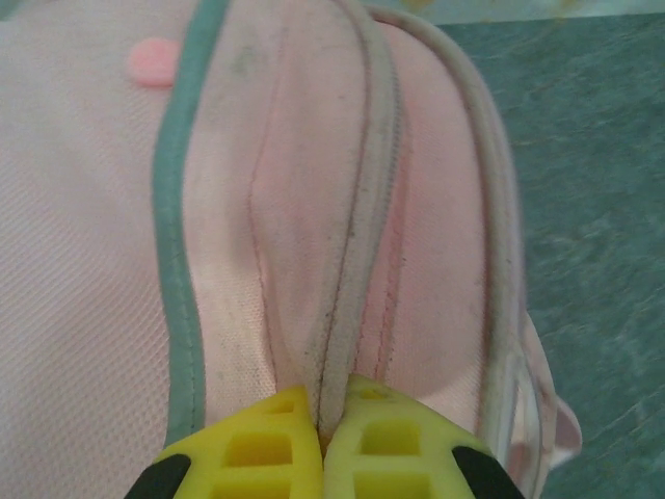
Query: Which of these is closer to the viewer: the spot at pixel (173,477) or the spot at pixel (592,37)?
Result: The spot at pixel (173,477)
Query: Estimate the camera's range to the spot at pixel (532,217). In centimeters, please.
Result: About 30.8 cm
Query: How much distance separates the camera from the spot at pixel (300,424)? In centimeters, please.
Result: About 7.1 cm
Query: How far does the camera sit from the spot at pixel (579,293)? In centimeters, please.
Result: About 28.9 cm
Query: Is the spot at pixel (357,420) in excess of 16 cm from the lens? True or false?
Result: False
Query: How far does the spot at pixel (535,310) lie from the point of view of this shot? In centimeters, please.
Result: About 28.3 cm
